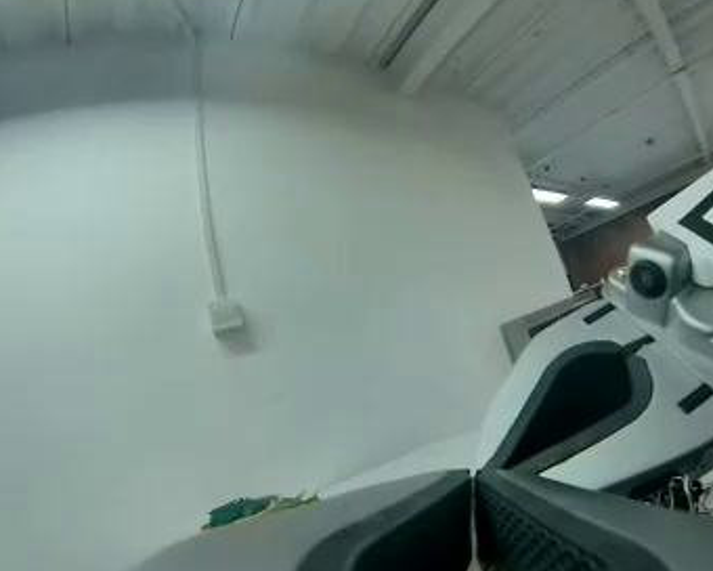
What's the camera's distance to the spot at (441, 324)?
A) 1.3 metres
B) 0.3 metres
C) 2.5 metres
D) 0.6 metres
Answer:
A
From this vantage point, how far off is the spot at (309, 217)?
A) 2.6 metres
B) 1.2 metres
Answer:
B
Please report how much more distance separates the camera from the spot at (615, 127) than from the spot at (644, 267).
A) 2.2 metres
B) 12.4 metres
C) 7.0 metres
D) 4.0 metres
Answer:
A
Can you tell if the spot at (663, 108) is more than 1.4 metres away from the camera?
A) No
B) Yes
Answer:
B
